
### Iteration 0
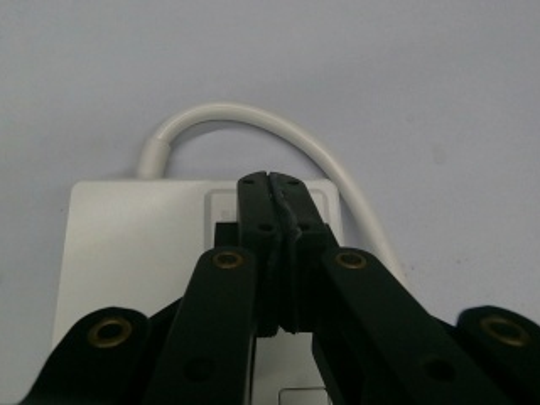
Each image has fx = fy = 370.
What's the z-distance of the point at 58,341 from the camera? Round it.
4 inches

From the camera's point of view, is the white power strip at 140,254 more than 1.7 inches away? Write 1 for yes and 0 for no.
1

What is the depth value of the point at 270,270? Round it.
3 inches


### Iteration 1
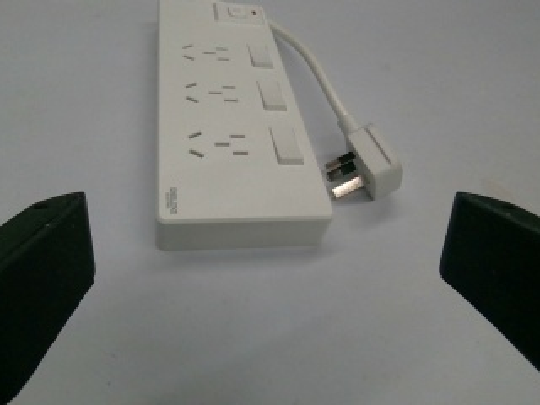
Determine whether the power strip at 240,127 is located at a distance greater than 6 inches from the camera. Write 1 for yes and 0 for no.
1

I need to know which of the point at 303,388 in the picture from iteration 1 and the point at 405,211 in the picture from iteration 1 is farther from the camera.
the point at 405,211 in the picture from iteration 1

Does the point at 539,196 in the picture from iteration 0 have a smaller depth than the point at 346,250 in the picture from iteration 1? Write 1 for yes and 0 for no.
1

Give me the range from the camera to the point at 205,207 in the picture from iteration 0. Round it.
4 inches

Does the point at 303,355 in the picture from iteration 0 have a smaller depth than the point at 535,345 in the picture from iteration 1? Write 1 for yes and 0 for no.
0

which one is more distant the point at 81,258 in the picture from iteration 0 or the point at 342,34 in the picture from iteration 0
the point at 342,34 in the picture from iteration 0

